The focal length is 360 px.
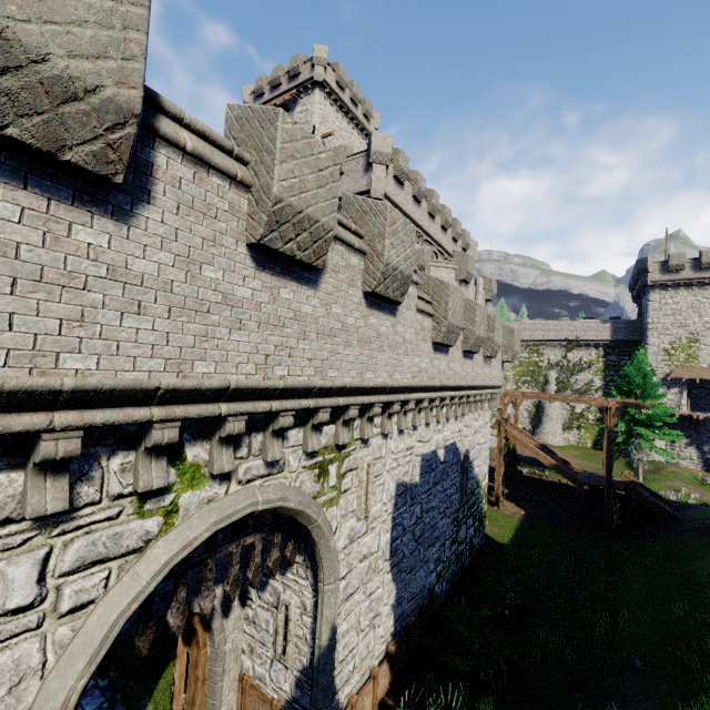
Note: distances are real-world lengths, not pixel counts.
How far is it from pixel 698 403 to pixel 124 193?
59.7 m

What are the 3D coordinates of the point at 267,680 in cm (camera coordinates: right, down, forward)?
(-205, 765, 834)

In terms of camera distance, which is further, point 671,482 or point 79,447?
point 671,482

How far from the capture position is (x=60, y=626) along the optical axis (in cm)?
371

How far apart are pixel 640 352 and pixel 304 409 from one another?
31.2 meters

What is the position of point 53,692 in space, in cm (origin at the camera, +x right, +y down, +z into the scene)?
(-301, 338, 355)

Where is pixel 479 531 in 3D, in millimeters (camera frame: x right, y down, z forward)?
(6416, 9096, 18250)

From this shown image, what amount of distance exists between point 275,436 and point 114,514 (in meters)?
2.42

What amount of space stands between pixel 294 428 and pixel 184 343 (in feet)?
9.57

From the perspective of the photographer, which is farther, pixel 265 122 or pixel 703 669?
pixel 703 669

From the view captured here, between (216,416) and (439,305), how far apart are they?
7.68 m

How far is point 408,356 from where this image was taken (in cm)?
934

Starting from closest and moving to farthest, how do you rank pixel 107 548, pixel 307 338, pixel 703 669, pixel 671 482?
pixel 107 548 < pixel 307 338 < pixel 703 669 < pixel 671 482

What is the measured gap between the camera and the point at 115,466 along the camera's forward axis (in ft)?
13.5

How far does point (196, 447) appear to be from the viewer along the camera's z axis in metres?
4.94

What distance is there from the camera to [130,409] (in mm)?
3852

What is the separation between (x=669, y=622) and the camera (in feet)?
40.8

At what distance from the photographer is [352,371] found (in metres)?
7.17

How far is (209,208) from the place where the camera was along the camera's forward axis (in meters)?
4.43

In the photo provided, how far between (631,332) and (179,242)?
52.5 m

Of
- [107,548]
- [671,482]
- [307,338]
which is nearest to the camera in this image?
[107,548]

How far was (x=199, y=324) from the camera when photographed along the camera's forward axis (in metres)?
4.36

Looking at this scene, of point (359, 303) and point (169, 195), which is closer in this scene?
point (169, 195)
